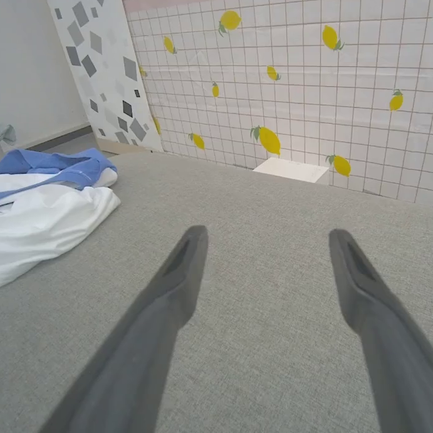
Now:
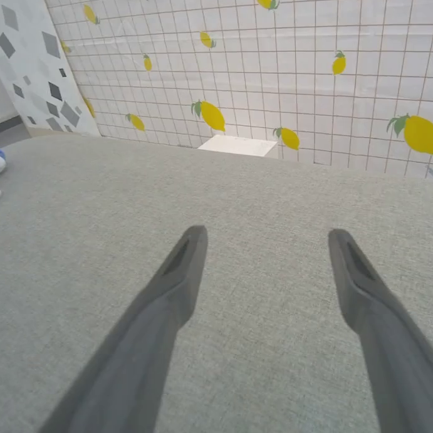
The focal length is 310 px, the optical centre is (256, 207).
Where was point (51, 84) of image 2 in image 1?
[125, 103]
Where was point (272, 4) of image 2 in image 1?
[337, 45]
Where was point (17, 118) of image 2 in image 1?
[87, 129]
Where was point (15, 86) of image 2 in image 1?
[91, 101]
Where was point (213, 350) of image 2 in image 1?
[321, 339]
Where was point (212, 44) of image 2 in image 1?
[277, 77]
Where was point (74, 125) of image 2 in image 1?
[140, 139]
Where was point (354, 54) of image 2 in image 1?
[412, 93]
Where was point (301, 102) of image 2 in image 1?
[356, 133]
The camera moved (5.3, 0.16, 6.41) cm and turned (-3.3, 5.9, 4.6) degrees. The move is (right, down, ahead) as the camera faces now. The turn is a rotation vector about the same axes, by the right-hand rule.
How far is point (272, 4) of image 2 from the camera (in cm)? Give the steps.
Same point in image 1: (337, 45)
Lens distortion: small
Corrected for the turn = (337, 45) rotated by (3.3, -5.9, -4.6) degrees = (292, 20)
Shift in x = 292 − 272 = 20 px
Pixels from centre = 292 − 256 = 36 px
Depth = (focal length × move right − pixels from centre × move ahead) / shift = (310 × 5.3 − 36 × 6.41) / 20 = (1643 − 230.76) / 20 = 1412.24 / 20 = 70.6 cm
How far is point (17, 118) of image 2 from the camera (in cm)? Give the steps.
Same point in image 1: (87, 129)
Lens distortion: too large to triangulate
Depth ≈ 180.9 cm
